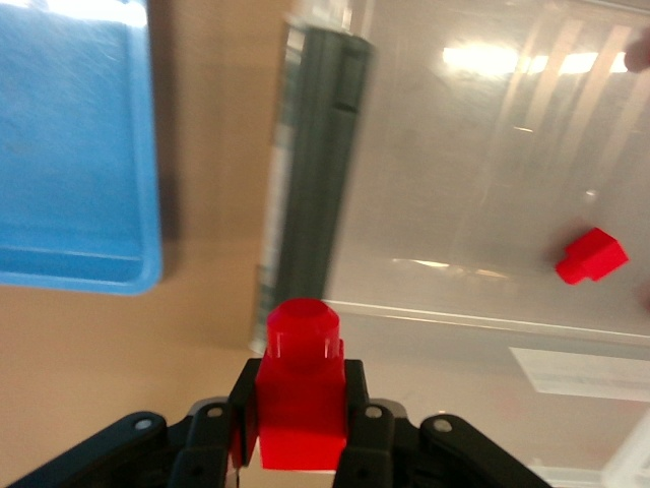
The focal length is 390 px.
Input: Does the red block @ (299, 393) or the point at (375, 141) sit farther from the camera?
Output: The point at (375, 141)
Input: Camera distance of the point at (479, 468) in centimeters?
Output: 9.2 cm
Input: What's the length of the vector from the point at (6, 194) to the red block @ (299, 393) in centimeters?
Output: 37.2 cm
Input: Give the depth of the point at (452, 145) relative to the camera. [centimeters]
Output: 35.0 cm
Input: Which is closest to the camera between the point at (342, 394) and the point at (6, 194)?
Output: The point at (342, 394)
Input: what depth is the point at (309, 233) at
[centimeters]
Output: 19.8 cm
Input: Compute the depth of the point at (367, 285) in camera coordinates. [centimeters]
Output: 41.2 cm
